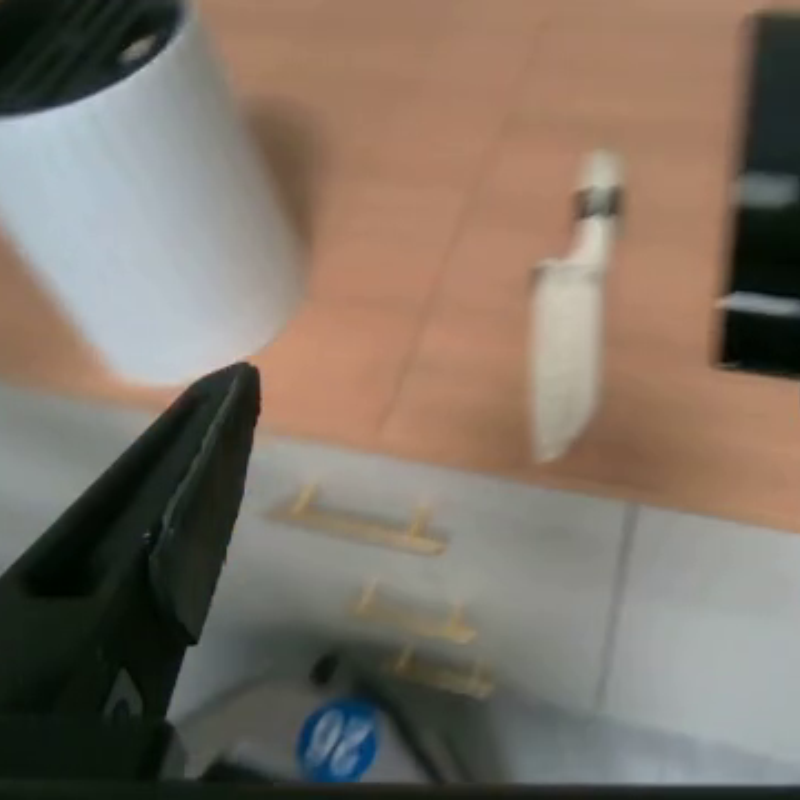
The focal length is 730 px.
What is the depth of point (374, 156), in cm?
58.4
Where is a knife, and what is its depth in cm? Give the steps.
Location: (570, 312)
Endpoints: (532, 302), (603, 310)
Span in the image = √((603 - 532)² + (310 - 302)²) = 71 px
True span ≈ 4.6 cm
Distance from the camera = focal length · true span / span in the image = 730 · 4.6 / 71 = 47.3 cm
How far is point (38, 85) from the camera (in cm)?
33.6
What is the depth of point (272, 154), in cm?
59.8
